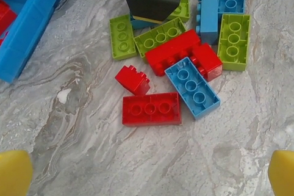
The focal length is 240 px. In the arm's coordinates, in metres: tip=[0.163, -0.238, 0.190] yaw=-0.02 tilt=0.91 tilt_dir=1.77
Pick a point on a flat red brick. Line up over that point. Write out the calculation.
Flat red brick: at (151, 109)
Going straight down, the gripper lands at: (196, 177)
Error right in the picture ~ -0.040 m
Error up in the picture ~ 0.070 m
Picture right, in the arm's axes = (cos(yaw), sin(yaw)) = (cos(-0.02), sin(-0.02)) = (1.000, -0.020)
Picture up, in the arm's axes = (-sin(yaw), cos(yaw)) = (0.020, 1.000)
Move = error right * picture right + error up * picture up = -0.040 * (1.000, -0.020) + 0.070 * (0.020, 1.000) = (-0.039, 0.071) m
New position = tip + move = (0.163, -0.238) + (-0.039, 0.071) = (0.124, -0.167) m
Distance to move = sqrt((-0.039)**2 + 0.071**2) = 0.081 m
Lined up already (within 0.02 m)? 0.081 >= 0.02, so no
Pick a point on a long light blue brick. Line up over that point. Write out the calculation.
Long light blue brick: at (191, 87)
Going straight down, the gripper lands at: (196, 177)
Error right in the picture ~ 0.004 m
Error up in the picture ~ 0.094 m
Picture right, in the arm's axes = (cos(yaw), sin(yaw)) = (cos(-0.02), sin(-0.02)) = (1.000, -0.020)
Picture up, in the arm's axes = (-sin(yaw), cos(yaw)) = (0.020, 1.000)
Move = error right * picture right + error up * picture up = 0.004 * (1.000, -0.020) + 0.094 * (0.020, 1.000) = (0.006, 0.094) m
New position = tip + move = (0.163, -0.238) + (0.006, 0.094) = (0.169, -0.144) m
Distance to move = sqrt(0.006**2 + 0.094**2) = 0.094 m
Lined up already (within 0.02 m)? 0.094 >= 0.02, so no
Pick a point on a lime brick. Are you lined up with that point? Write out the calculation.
Lime brick: at (234, 40)
Going straight down, the gripper lands at: (196, 177)
Error right in the picture ~ 0.058 m
Error up in the picture ~ 0.146 m
Picture right, in the arm's axes = (cos(yaw), sin(yaw)) = (cos(-0.02), sin(-0.02)) = (1.000, -0.020)
Picture up, in the arm's axes = (-sin(yaw), cos(yaw)) = (0.020, 1.000)
Move = error right * picture right + error up * picture up = 0.058 * (1.000, -0.020) + 0.146 * (0.020, 1.000) = (0.061, 0.145) m
New position = tip + move = (0.163, -0.238) + (0.061, 0.145) = (0.224, -0.093) m
Distance to move = sqrt(0.061**2 + 0.145**2) = 0.157 m
Lined up (within 0.02 m)? 0.157 >= 0.02, so no
